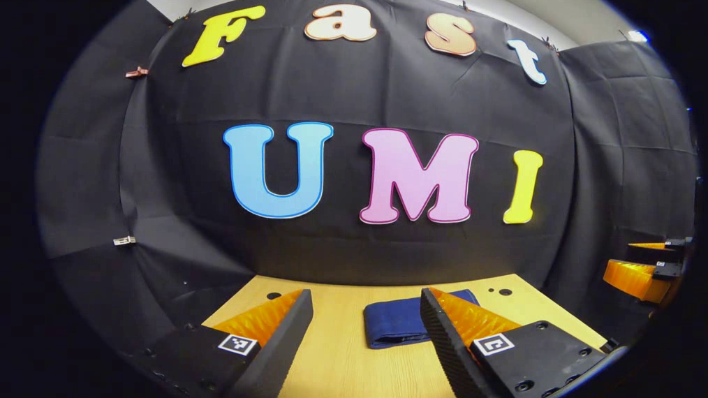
What's the camera depth reading for the jeans seen at x=393, y=321?
[a] 0.946 meters [b] 0.535 meters
[b]
For this image, determine the depth of the spot at pixel x=376, y=207.
[a] 1.267 meters [b] 0.327 meters [c] 0.166 meters [d] 0.644 meters
[d]
does the spot at pixel x=493, y=318 sit closer to the lens than the spot at pixel x=465, y=235 does
[a] Yes [b] No
[a]
What depth would a depth sensor at the camera report for the spot at pixel x=517, y=255?
[a] 6.723 meters [b] 3.146 meters [c] 0.689 meters [d] 1.473 meters
[c]
What distance separates the spot at pixel x=455, y=180 from the camera?
[a] 0.281 meters [b] 0.616 meters [c] 0.128 meters [d] 1.350 meters
[b]
How far is the spot at pixel x=303, y=186 from where the picture was taken?
[a] 0.164 meters [b] 0.635 meters [c] 0.083 meters [d] 0.323 meters
[b]
